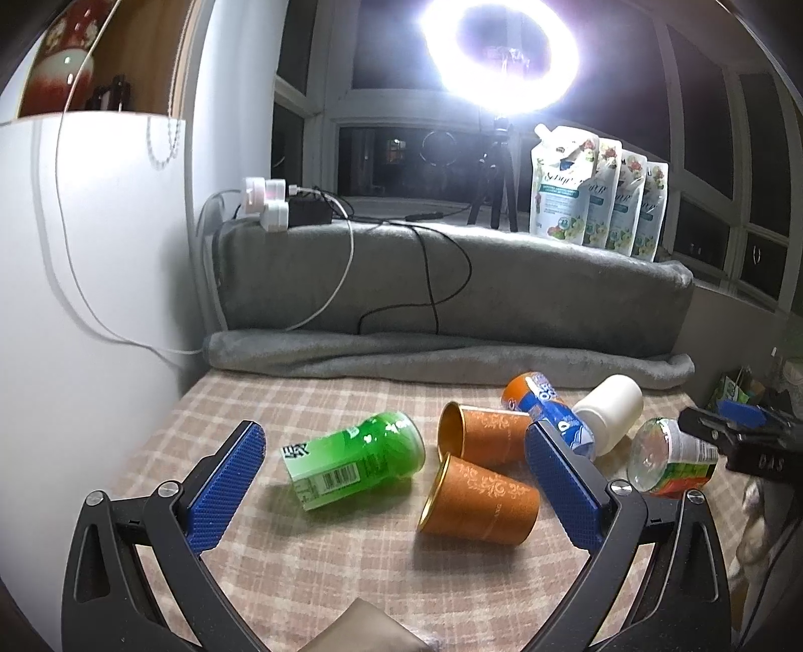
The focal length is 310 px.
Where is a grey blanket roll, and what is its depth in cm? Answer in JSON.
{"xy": [394, 356], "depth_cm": 41.6}
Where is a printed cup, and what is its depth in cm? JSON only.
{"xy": [475, 503], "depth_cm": 19.3}
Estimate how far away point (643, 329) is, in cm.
41.3
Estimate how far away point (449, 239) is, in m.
0.384
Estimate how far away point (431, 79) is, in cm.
84.1
